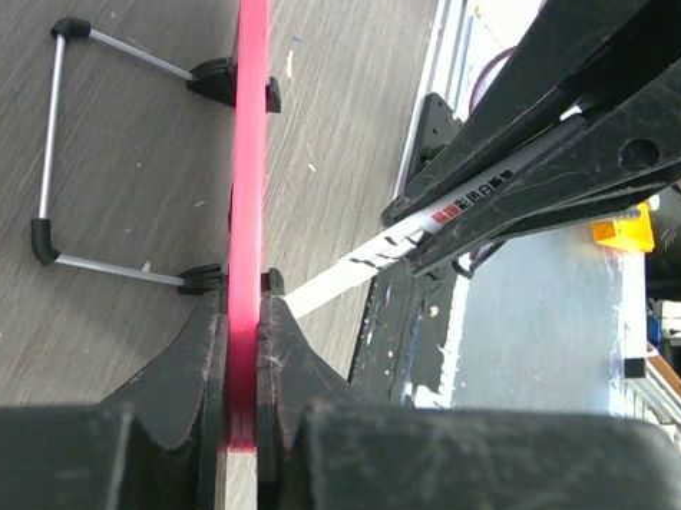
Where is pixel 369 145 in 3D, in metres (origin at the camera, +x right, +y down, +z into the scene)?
(0.024, -0.101, 0.574)

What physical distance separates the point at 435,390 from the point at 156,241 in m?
0.30

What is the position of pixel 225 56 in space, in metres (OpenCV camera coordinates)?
(-0.087, -0.151, 0.458)

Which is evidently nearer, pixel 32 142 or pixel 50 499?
pixel 50 499

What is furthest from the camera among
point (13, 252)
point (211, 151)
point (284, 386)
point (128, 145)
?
point (211, 151)

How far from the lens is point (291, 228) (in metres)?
0.48

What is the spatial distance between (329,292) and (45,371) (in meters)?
0.20

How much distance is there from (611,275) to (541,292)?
0.805ft

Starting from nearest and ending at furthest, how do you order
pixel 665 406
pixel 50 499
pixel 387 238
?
pixel 50 499 → pixel 387 238 → pixel 665 406

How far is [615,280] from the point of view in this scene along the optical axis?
0.97 meters

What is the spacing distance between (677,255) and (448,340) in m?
3.30

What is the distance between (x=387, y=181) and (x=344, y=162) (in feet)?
0.20

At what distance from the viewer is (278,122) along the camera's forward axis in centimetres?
48.9

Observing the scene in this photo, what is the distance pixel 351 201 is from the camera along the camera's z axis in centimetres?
53.8

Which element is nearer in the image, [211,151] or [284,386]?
[284,386]

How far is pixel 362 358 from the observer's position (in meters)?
0.51

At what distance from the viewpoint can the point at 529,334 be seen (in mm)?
732

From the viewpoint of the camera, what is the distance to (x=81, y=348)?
1.079 feet

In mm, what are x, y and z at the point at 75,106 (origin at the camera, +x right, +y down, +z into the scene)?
(-160, -90, 352)

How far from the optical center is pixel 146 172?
0.38 meters

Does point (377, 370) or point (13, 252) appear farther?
point (377, 370)

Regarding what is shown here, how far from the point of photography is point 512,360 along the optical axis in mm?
689

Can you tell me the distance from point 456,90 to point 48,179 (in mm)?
512
